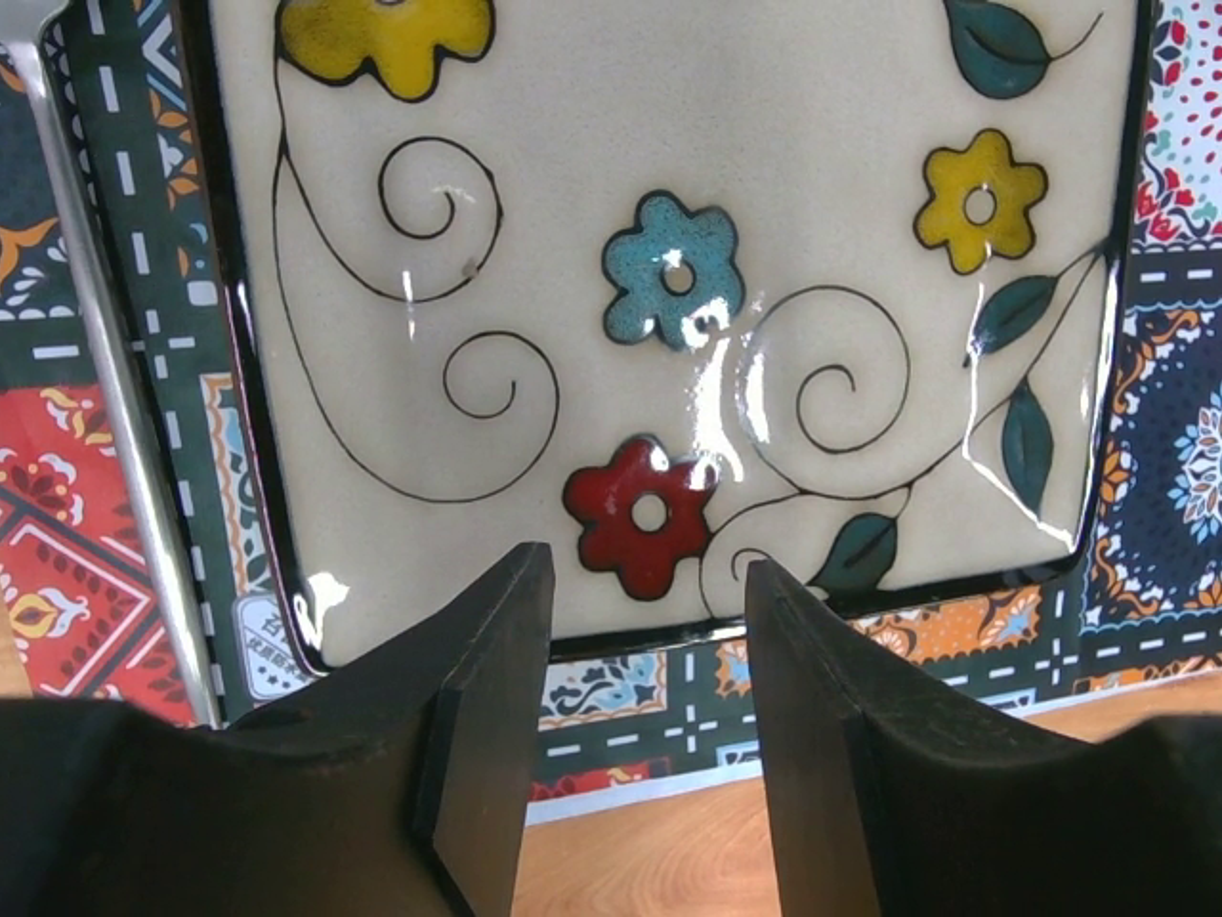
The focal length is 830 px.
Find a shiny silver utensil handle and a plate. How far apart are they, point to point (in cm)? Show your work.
Shiny silver utensil handle: at (84, 256), depth ≈ 16.6 cm
Plate: at (671, 266), depth ≈ 19.2 cm
Gap in the image plane ≈ 12.0 cm
Depth gap = 19.2 - 16.6 = 2.6 cm
Distance = sqrt(gap in the image plane^2 + depth gap^2) = sqrt(12.0^2 + 2.6^2) = 12.3 cm
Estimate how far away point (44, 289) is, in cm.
17.0
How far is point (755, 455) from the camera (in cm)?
20.7
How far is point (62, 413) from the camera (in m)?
0.177
